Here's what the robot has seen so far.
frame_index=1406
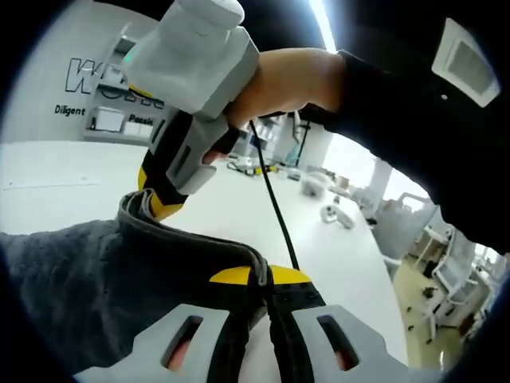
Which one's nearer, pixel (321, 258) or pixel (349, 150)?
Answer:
Pixel (321, 258)
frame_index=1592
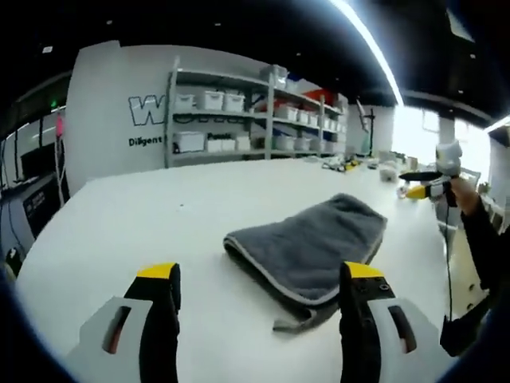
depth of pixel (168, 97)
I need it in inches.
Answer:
79.1in
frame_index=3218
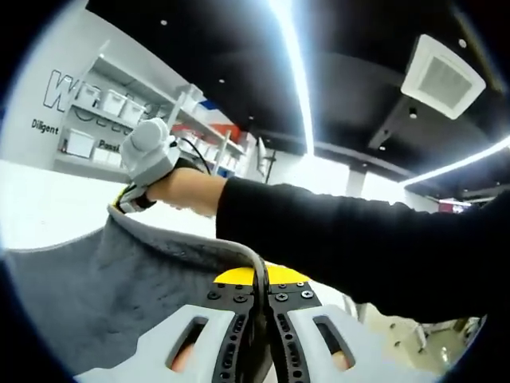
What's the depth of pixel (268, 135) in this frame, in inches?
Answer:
194.3in
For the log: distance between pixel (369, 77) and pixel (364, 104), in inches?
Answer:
27.6in
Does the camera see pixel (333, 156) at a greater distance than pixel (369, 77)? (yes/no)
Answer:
Yes
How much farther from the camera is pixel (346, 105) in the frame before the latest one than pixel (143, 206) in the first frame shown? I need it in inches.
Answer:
170.1in
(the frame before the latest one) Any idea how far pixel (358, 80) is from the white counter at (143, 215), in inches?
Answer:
194.6in
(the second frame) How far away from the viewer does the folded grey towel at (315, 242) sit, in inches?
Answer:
9.6in
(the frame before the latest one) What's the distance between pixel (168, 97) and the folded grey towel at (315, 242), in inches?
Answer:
107.0in
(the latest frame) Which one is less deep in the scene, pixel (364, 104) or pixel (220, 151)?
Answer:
Pixel (364, 104)
